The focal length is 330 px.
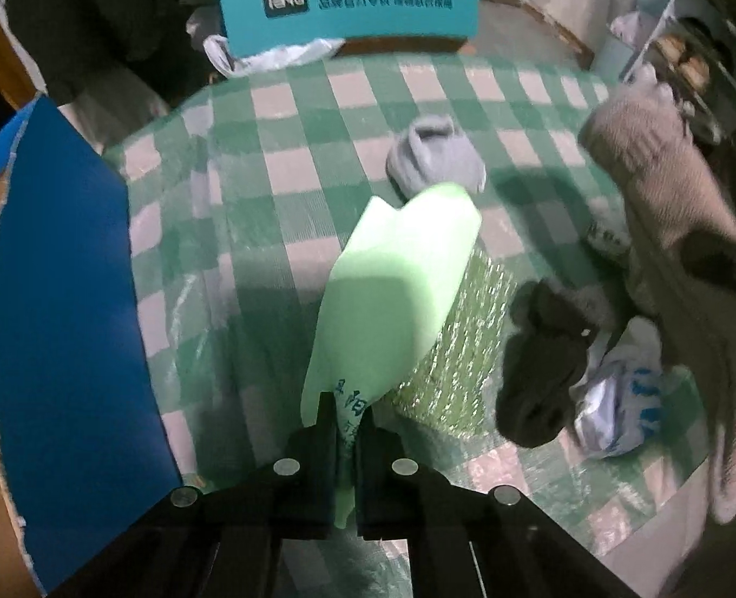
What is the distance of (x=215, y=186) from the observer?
17.4cm

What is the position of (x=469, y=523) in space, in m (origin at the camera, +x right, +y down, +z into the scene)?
(0.025, 0.051, 0.062)

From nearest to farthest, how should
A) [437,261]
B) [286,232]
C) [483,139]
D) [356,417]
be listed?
[356,417] < [437,261] < [286,232] < [483,139]

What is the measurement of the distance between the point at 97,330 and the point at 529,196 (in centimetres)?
27.8

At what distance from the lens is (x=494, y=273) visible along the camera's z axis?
7.58 inches

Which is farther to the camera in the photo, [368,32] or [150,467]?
[368,32]

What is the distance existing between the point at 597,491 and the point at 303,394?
18.7cm

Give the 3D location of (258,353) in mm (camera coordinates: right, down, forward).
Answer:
(-51, 26, 149)

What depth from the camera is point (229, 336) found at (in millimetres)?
149

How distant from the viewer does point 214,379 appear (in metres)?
0.146

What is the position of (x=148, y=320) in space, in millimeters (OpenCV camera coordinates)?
(-125, 11, 160)

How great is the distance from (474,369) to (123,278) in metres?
0.207

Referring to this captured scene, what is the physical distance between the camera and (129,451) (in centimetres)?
10.3

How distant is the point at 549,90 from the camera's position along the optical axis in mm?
243

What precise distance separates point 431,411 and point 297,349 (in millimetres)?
73

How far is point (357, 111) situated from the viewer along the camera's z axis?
213mm

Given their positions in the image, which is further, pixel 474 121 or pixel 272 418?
pixel 474 121

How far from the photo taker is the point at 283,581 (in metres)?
0.115

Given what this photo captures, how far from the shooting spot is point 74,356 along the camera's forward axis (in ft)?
0.298

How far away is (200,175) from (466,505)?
0.211 meters

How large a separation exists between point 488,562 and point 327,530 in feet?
0.127

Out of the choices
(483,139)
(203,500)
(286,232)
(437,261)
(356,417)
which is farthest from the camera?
(483,139)

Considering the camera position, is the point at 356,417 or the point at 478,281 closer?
the point at 356,417
